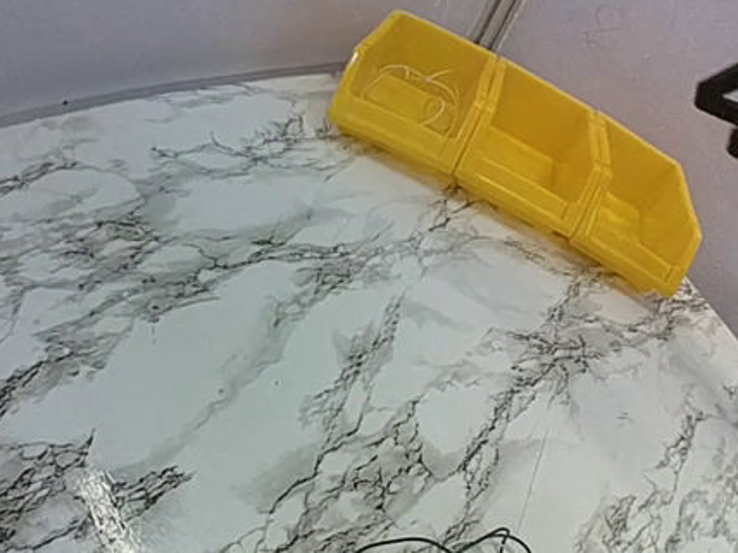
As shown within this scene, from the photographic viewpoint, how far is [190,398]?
31.1 centimetres

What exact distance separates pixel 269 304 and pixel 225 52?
11.59 inches

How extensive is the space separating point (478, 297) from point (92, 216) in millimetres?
290

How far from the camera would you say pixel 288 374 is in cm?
34.3

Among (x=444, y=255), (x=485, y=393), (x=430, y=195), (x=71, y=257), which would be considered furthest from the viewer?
(x=430, y=195)

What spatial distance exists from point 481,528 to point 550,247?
287 mm

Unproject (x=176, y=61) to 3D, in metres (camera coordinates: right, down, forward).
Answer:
(-0.176, -0.204, 0.500)

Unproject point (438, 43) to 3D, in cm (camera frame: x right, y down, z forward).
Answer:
(7.6, -24.6, 58.2)

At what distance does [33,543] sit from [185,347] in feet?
0.47

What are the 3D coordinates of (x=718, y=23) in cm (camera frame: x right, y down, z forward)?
(39.0, -28.2, 52.8)

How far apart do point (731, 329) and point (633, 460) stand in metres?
0.33

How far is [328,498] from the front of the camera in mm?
302

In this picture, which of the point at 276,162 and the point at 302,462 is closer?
the point at 302,462

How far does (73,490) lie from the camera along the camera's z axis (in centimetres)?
25.3

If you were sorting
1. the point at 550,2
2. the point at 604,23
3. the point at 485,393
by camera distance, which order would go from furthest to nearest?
the point at 550,2, the point at 604,23, the point at 485,393

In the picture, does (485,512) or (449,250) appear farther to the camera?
(449,250)

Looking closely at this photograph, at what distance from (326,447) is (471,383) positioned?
11.8cm

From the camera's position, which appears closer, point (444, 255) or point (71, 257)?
point (71, 257)

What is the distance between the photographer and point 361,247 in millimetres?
436

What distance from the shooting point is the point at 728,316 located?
0.61m

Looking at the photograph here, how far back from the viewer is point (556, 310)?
468 millimetres

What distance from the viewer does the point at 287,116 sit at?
515 mm

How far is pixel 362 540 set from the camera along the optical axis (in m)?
0.29
